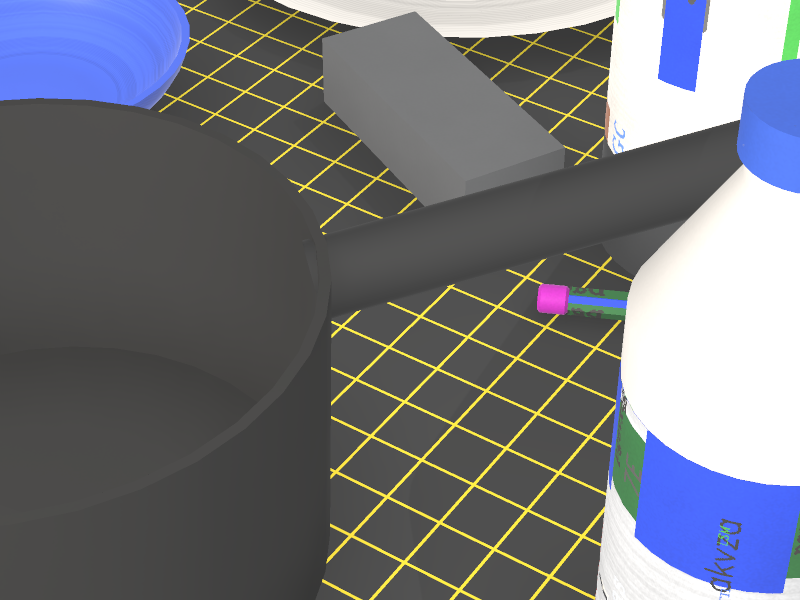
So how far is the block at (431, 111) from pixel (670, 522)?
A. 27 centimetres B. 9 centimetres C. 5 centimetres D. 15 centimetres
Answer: A. 27 centimetres
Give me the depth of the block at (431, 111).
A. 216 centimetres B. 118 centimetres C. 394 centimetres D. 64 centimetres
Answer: D. 64 centimetres
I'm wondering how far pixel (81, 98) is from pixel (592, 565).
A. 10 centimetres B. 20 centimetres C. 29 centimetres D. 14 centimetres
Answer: C. 29 centimetres
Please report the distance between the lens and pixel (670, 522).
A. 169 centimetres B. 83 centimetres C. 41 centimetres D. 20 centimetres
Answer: C. 41 centimetres
